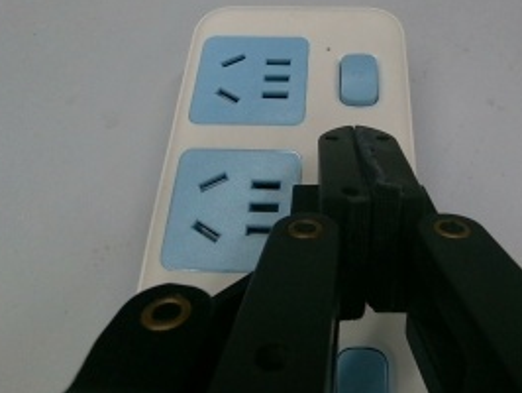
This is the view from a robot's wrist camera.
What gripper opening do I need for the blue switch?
Looks like 1.1 centimetres.
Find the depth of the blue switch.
Roughly 13.1 centimetres.
